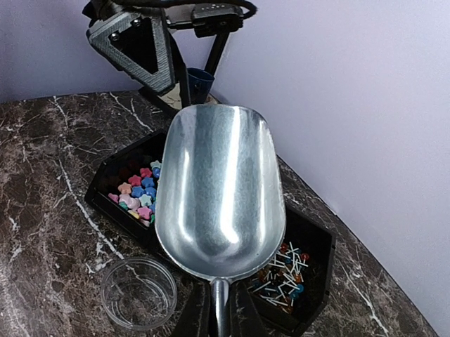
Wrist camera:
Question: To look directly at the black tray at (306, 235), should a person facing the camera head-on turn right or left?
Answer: left

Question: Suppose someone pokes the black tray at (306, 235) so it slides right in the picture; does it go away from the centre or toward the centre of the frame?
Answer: away from the centre

